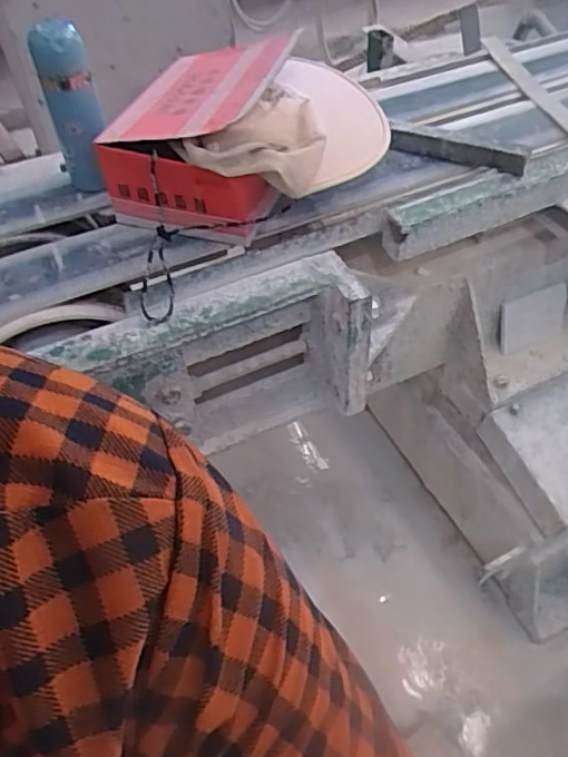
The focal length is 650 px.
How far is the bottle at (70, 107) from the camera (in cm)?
80.9
